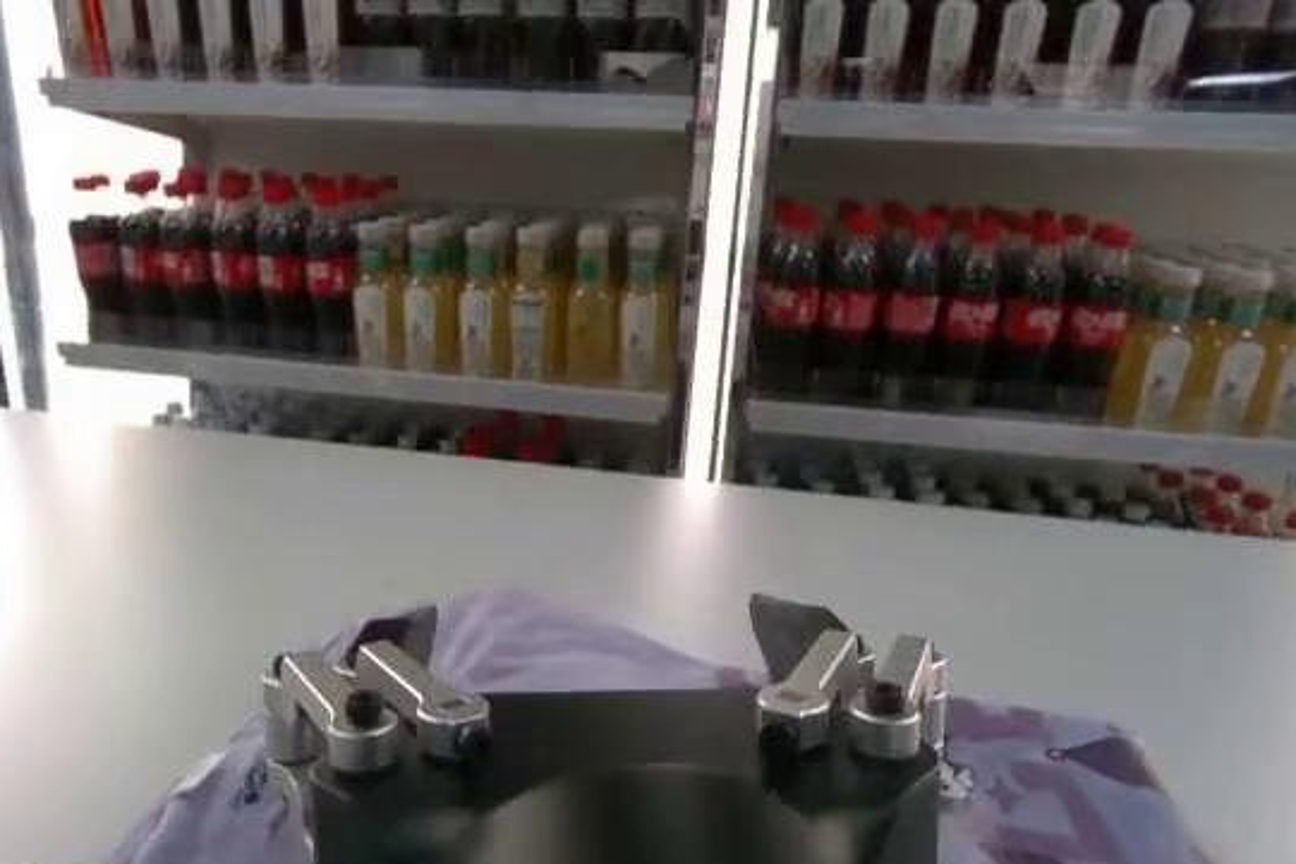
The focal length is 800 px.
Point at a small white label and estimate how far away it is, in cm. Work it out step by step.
Pixel: (1237, 372)
Opposite edges: (1218, 431), (1248, 342)
Span in pixels = sqrt((1248 - 1218)^2 + (431 - 342)^2) = 94 px
Physical span: about 10.4 cm
Depth = focal length * physical span / span in pixels = 800 * 10.4 / 94 = 88.5 cm
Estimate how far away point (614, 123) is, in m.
0.957
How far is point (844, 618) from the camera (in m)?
0.344
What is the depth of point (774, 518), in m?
0.443
